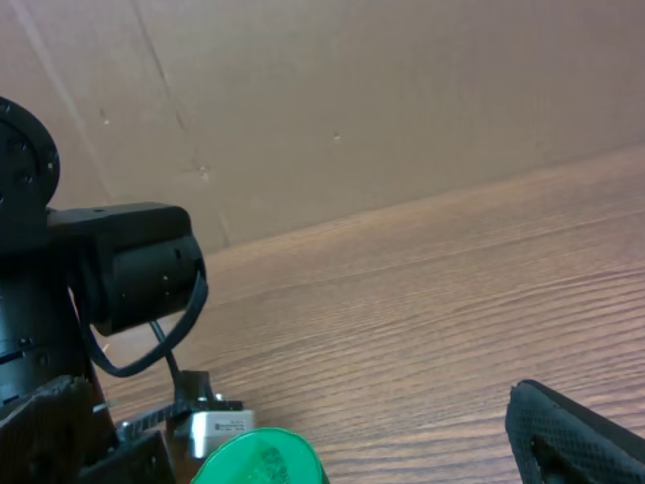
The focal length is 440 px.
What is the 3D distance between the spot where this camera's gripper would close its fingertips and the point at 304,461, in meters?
0.123

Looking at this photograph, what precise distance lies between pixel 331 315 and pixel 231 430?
0.202 metres

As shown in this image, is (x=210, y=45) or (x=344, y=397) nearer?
(x=344, y=397)

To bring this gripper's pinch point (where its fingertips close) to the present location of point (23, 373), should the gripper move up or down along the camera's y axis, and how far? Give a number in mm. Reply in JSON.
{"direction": "down", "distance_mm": 23}

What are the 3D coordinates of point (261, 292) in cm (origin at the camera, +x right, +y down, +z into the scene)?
(-7.2, 5.9, 50.8)

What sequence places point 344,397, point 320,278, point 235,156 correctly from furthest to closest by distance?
point 235,156 > point 320,278 > point 344,397

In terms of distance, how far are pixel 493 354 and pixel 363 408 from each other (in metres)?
0.108

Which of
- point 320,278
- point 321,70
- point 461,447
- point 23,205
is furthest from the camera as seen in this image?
point 321,70

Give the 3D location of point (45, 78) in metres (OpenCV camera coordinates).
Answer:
(-0.364, -0.214, 0.549)

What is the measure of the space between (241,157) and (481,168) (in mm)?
328

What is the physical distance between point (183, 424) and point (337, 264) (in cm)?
30.6

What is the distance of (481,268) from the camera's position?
0.440 metres

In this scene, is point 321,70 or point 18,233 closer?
point 18,233

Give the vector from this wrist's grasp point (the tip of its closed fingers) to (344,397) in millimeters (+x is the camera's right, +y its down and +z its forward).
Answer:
(22, 85, 242)

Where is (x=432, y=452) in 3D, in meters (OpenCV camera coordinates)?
(0.069, 0.133, 0.279)

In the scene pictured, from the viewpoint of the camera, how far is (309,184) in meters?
0.613

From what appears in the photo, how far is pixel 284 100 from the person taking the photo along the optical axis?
561 millimetres

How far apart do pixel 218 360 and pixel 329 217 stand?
28.8cm

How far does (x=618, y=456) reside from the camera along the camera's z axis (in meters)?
0.065

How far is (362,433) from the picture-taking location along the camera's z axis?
11.95 inches

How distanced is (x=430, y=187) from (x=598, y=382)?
0.364 m

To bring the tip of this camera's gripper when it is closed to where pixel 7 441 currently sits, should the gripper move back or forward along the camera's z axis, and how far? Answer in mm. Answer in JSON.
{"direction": "back", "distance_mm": 28}

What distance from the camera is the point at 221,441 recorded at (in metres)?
0.238

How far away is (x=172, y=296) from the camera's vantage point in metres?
0.236

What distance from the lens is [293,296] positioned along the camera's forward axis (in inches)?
19.03

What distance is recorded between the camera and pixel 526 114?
57.0cm

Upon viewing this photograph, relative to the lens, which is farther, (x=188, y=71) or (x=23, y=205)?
(x=188, y=71)
